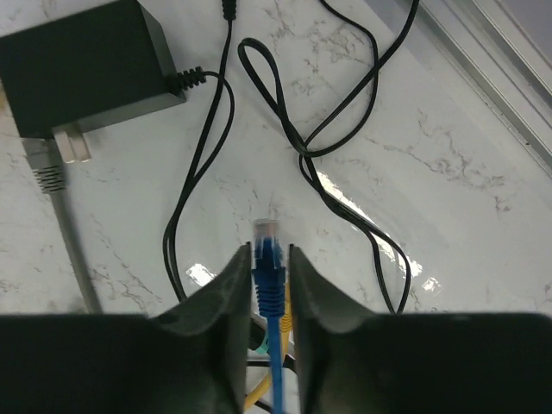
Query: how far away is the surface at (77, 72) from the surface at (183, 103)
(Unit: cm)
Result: 5.0
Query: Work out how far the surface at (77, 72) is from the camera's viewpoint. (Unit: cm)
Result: 14.7
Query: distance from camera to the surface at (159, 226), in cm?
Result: 19.2
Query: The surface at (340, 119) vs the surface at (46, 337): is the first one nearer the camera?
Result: no
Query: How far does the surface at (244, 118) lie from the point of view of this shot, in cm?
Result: 18.0
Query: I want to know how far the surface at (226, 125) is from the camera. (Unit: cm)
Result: 16.8
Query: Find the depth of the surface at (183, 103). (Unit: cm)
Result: 17.9
